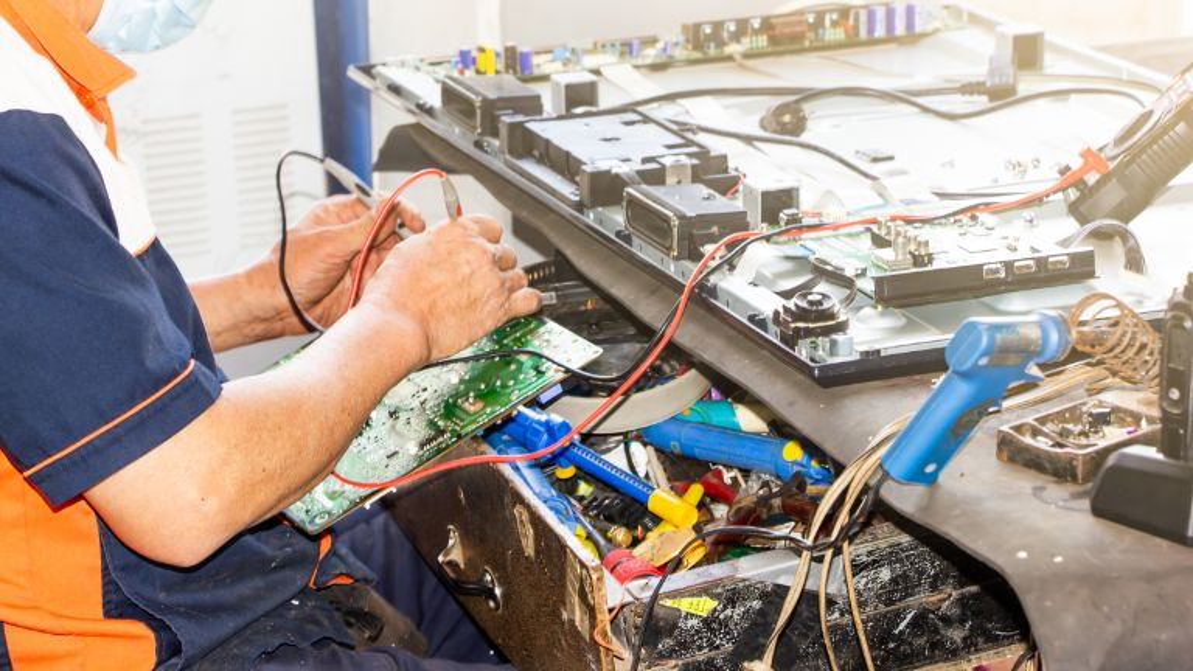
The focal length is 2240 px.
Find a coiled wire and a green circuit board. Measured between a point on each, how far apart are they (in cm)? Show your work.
Coiled wire: pixel (1117, 339), depth ≈ 160.5 cm
Green circuit board: pixel (443, 413), depth ≈ 190.3 cm
Offset across the image ≈ 50.8 cm
Depth offset = 190.3 - 160.5 = 29.8 cm
Distance = sqrt(offset across the image^2 + depth offset^2) = sqrt(50.8^2 + 29.8^2) = 58.9 cm
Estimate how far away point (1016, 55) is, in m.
2.521
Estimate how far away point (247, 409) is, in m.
1.691
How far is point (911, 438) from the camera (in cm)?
153.7
